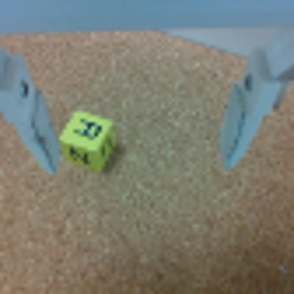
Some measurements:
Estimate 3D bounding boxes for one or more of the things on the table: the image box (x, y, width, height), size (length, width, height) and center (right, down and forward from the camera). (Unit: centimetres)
yellow letter cube: [60, 112, 56, 60], [3.7, 3.4, 3.5], [-5.0, -0.3, 32.2] cm

